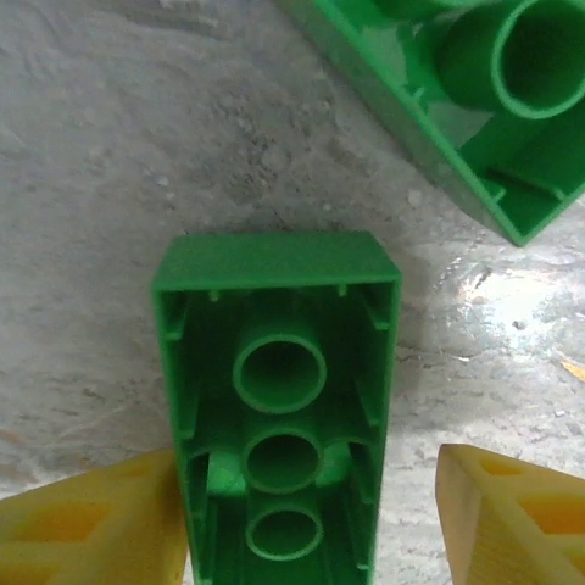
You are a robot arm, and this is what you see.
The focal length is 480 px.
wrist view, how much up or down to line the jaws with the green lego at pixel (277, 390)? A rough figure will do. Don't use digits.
Up by three centimetres

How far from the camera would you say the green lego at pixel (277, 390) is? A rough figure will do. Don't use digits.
Seven centimetres

